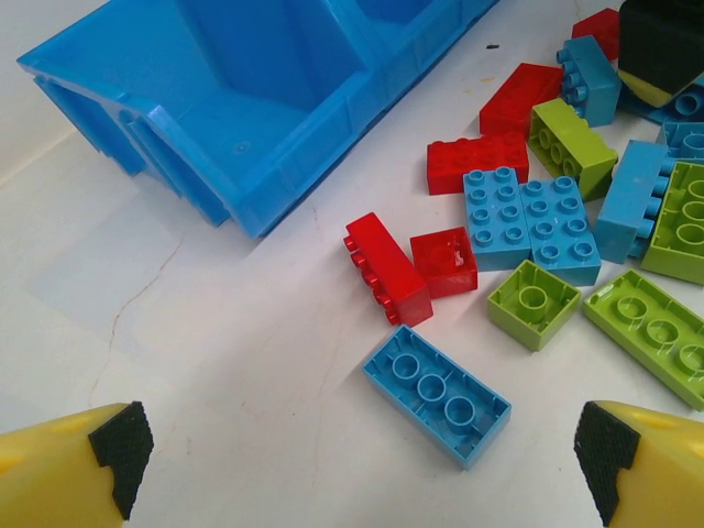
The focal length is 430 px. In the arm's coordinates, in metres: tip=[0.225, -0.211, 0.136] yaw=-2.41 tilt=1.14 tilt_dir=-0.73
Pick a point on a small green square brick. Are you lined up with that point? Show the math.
Small green square brick: at (534, 303)
Going straight down, the gripper lands at: (427, 515)
Offset right in the picture ≈ 0.065 m
Offset up in the picture ≈ 0.091 m
Picture right, in the arm's axes = (cos(yaw), sin(yaw)) = (cos(-2.41), sin(-2.41)) = (-0.744, -0.668)
Picture up, in the arm's axes = (-sin(yaw), cos(yaw)) = (0.668, -0.744)
Move = offset right * picture right + offset up * picture up = 0.065 * (-0.744, -0.668) + 0.091 * (0.668, -0.744) = (0.012, -0.111) m
Goal = tip + move = (0.225, -0.211) + (0.012, -0.111) = (0.237, -0.322) m
Distance to move = sqrt(0.012^2 + (-0.111)^2) = 0.112 m
Lined up (within 0.02 m)? 0.112 >= 0.02, so no
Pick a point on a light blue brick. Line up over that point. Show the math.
Light blue brick: at (590, 77)
Going straight down, the gripper lands at: (427, 515)
Offset right in the picture ≈ 0.137 m
Offset up in the picture ≈ 0.240 m
Picture right, in the arm's axes = (cos(yaw), sin(yaw)) = (cos(-2.41), sin(-2.41)) = (-0.744, -0.668)
Picture up, in the arm's axes = (-sin(yaw), cos(yaw)) = (0.668, -0.744)
Move = offset right * picture right + offset up * picture up = 0.137 * (-0.744, -0.668) + 0.240 * (0.668, -0.744) = (0.058, -0.270) m
Goal = tip + move = (0.225, -0.211) + (0.058, -0.270) = (0.283, -0.481) m
Distance to move = sqrt(0.058^2 + (-0.270)^2) = 0.276 m
Lined up to begin with (within 0.02 m)? 0.276 >= 0.02, so no
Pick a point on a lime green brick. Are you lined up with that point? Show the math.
Lime green brick: at (563, 142)
Going straight down, the gripper lands at: (427, 515)
Offset right in the picture ≈ 0.104 m
Offset up in the picture ≈ 0.182 m
Picture right, in the arm's axes = (cos(yaw), sin(yaw)) = (cos(-2.41), sin(-2.41)) = (-0.744, -0.668)
Picture up, in the arm's axes = (-sin(yaw), cos(yaw)) = (0.668, -0.744)
Move = offset right * picture right + offset up * picture up = 0.104 * (-0.744, -0.668) + 0.182 * (0.668, -0.744) = (0.044, -0.205) m
Goal = tip + move = (0.225, -0.211) + (0.044, -0.205) = (0.269, -0.416) m
Distance to move = sqrt(0.044^2 + (-0.205)^2) = 0.210 m
Lined up (within 0.02 m)? 0.210 >= 0.02, so no
